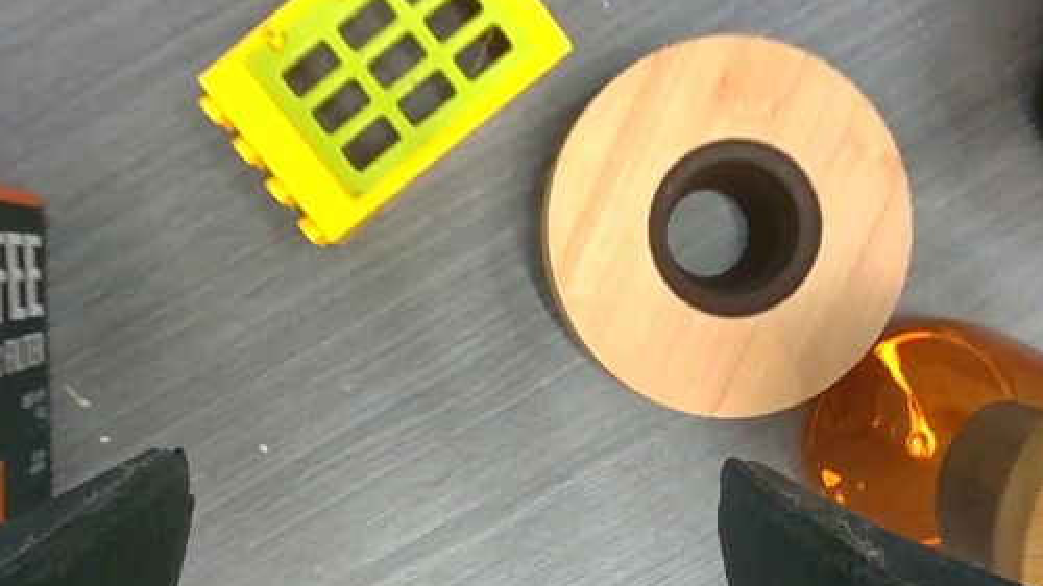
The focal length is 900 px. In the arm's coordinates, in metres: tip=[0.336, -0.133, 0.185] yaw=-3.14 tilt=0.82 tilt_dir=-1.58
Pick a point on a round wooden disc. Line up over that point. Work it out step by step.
Round wooden disc: at (735, 90)
Going straight down, the gripper lands at: (449, 391)
Gap right in the picture ≈ 0.089 m
Gap up in the picture ≈ 0.097 m
Picture right, in the arm's axes = (cos(yaw), sin(yaw)) = (cos(-3.14), sin(-3.14)) = (-1.000, -0.002)
Picture up, in the arm's axes = (-sin(yaw), cos(yaw)) = (0.002, -1.000)
Move = gap right × picture right + gap up × picture up = 0.089 × (-1.000, -0.002) + 0.097 × (0.002, -1.000) = (-0.089, -0.097) m
New position = tip + move = (0.336, -0.133) + (-0.089, -0.097) = (0.247, -0.230) m
Length of the move = √((-0.089)² + (-0.097)²) = 0.132 m
Already lined up (within 0.02 m)? 0.132 ≥ 0.02, so no
